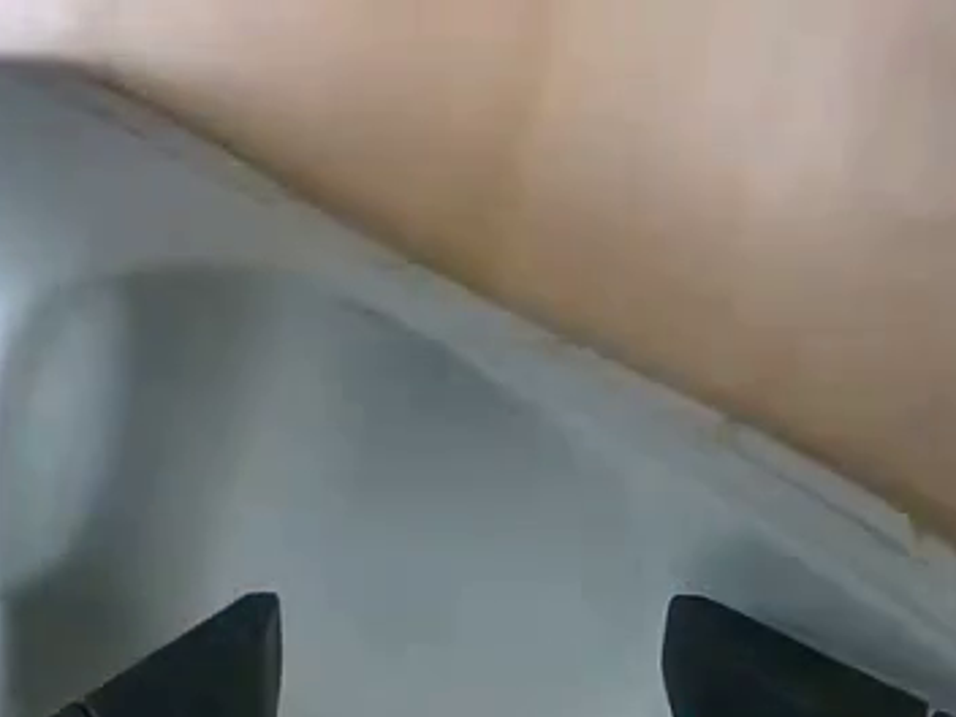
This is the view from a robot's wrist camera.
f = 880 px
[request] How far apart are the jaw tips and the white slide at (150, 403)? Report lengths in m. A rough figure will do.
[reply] 0.07m.
